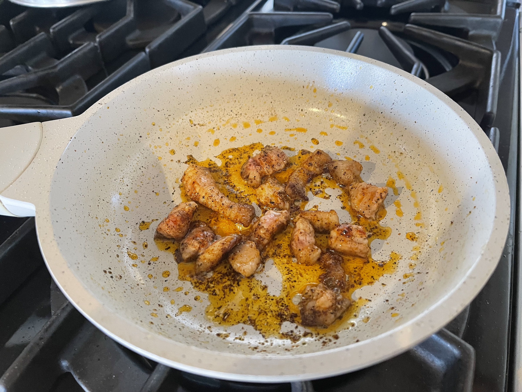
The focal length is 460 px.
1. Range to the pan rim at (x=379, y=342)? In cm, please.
23.0 cm
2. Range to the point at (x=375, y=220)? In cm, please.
33.4 cm
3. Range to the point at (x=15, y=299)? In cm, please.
30.0 cm
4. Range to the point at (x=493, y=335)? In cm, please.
27.6 cm
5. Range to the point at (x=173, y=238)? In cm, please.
32.7 cm
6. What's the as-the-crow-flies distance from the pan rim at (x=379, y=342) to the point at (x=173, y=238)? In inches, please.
6.3 in
